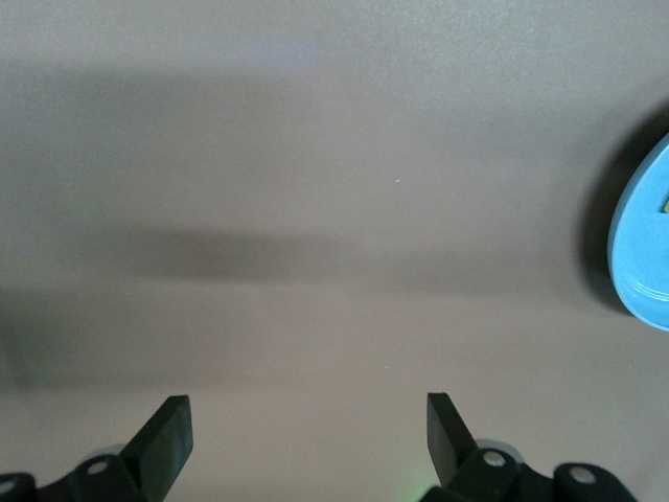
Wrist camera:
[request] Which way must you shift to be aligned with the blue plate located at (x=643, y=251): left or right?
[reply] That's right.
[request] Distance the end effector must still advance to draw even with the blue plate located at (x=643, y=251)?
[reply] Something like 14.2 centimeters.
